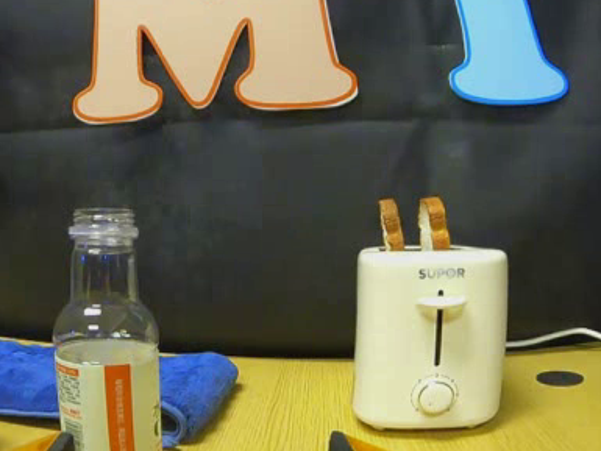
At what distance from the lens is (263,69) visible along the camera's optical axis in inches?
23.31

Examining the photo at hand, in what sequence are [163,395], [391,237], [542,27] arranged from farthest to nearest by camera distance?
[542,27] > [391,237] > [163,395]

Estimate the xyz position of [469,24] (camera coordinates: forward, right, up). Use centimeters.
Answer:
(58.3, 23.2, 29.5)

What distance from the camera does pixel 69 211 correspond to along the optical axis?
2.039ft

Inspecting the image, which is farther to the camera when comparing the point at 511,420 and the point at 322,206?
the point at 322,206

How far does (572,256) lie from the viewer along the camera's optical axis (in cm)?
59.0

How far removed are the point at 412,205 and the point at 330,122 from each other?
0.152 metres

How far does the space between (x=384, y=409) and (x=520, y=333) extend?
1.039ft

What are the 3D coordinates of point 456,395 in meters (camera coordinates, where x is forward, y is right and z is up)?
(0.370, 0.131, -0.154)

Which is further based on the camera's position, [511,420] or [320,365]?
[320,365]

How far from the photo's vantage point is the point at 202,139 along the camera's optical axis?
604 mm

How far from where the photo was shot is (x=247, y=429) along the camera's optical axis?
40.5cm

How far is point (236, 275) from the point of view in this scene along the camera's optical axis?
0.624 meters

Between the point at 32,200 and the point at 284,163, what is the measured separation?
1.180ft

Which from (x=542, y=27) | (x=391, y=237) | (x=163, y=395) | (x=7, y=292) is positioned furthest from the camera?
(x=7, y=292)

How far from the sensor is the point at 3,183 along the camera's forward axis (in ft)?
2.034

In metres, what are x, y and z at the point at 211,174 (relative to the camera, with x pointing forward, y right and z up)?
(0.608, -0.110, 0.073)

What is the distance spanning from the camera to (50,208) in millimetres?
623

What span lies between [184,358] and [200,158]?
278 mm

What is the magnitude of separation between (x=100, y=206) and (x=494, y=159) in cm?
51.4

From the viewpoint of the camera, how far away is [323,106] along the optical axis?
1.954ft

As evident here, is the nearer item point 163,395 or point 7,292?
point 163,395

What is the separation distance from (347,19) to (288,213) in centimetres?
29.3
